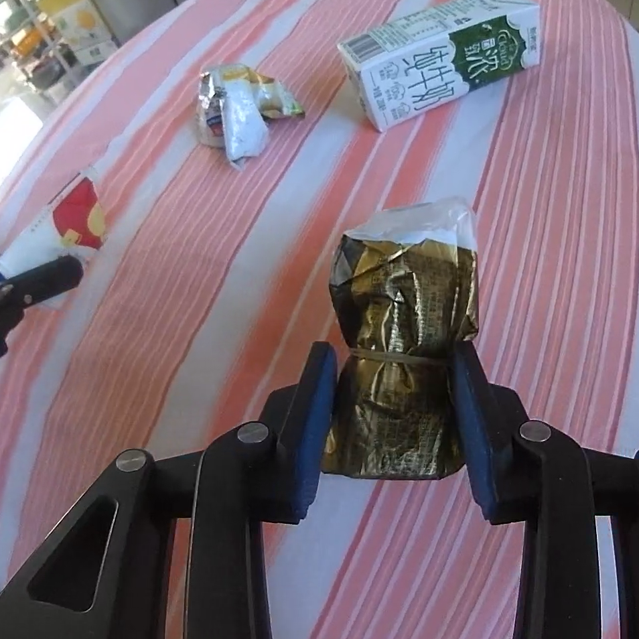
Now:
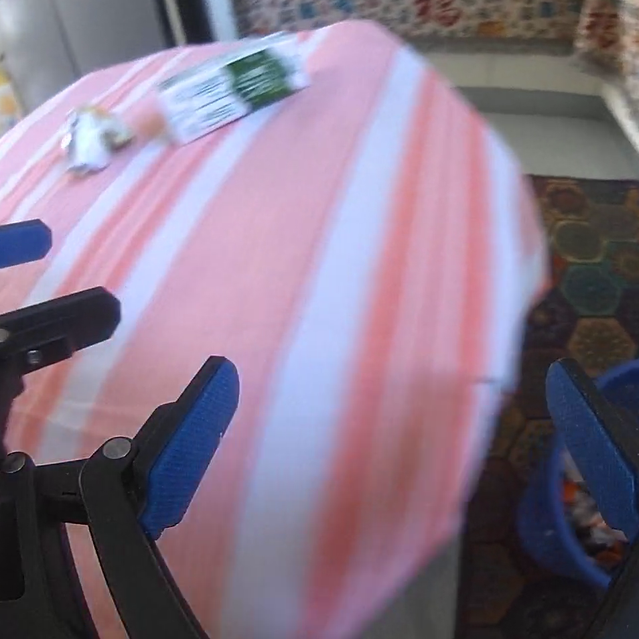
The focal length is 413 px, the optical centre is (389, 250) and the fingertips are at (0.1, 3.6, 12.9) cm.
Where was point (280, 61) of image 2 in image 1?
[517, 33]
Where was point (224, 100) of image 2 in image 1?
[442, 78]
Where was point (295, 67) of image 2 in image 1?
[532, 41]
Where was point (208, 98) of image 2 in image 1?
[423, 75]
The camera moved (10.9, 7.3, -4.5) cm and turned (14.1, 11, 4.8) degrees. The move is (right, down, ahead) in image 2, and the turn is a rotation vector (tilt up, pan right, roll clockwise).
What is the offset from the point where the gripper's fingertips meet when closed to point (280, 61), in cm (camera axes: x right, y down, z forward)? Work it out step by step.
In image 1: (517, 33)
Lens distortion: too large to triangulate
Depth ≈ 29.1 cm
Right of the camera ≈ -8.5 cm
Down from the camera ≈ -14.8 cm
From the fingertips = (right, down, depth) - fingertips = (-8.5, -14.8, 29.1) - (0.1, 3.6, 12.9) = (-8.6, -18.4, 16.2) cm
Between the fingers? no
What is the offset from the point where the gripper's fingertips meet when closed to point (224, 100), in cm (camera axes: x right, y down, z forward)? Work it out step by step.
In image 1: (442, 78)
Lens distortion: too large to triangulate
Depth ≈ 28.3 cm
Right of the camera ≈ -12.6 cm
Down from the camera ≈ -11.4 cm
From the fingertips = (right, down, depth) - fingertips = (-12.6, -11.4, 28.3) - (0.1, 3.6, 12.9) = (-12.7, -15.0, 15.4) cm
Between the fingers? no
